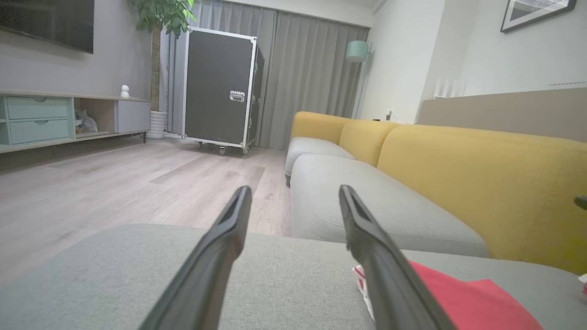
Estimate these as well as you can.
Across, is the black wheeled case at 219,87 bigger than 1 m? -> no
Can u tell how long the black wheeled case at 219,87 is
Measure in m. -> roughly 1.17 m
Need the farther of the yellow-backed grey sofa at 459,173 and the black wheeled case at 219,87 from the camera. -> the black wheeled case
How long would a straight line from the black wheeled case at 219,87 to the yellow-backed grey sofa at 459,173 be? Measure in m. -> roughly 2.29 m
